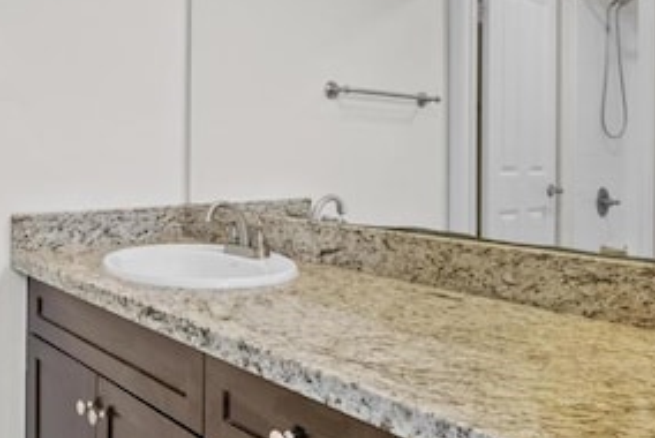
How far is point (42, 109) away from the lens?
1.68 meters

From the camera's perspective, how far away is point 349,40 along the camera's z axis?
64.4 inches

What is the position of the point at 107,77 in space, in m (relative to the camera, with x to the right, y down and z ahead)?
(-0.65, -0.41, 1.82)

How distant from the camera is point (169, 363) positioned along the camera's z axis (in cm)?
120

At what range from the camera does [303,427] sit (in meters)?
0.96

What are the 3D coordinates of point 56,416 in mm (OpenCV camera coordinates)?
(-677, 486, 1597)

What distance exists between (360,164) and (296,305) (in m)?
0.49

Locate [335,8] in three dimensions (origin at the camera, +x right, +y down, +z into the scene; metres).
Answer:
(0.01, -0.55, 1.67)

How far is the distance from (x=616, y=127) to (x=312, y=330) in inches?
22.6

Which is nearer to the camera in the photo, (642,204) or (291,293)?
(642,204)

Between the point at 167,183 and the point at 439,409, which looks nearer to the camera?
the point at 439,409

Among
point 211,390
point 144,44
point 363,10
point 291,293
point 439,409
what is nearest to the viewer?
point 439,409

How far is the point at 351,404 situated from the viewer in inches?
33.8

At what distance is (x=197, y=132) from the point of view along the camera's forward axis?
2.00m

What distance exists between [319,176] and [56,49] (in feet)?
2.64

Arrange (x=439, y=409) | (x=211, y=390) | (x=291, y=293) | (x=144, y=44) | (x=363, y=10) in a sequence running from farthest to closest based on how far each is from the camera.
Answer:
1. (x=144, y=44)
2. (x=363, y=10)
3. (x=291, y=293)
4. (x=211, y=390)
5. (x=439, y=409)

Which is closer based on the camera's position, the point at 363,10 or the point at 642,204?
the point at 642,204

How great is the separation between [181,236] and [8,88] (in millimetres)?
688

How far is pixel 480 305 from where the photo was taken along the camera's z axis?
4.24 ft

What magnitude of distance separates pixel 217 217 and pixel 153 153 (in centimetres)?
29

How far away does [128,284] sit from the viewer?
1345mm

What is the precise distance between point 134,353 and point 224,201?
711mm

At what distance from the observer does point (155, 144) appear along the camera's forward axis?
1958 millimetres
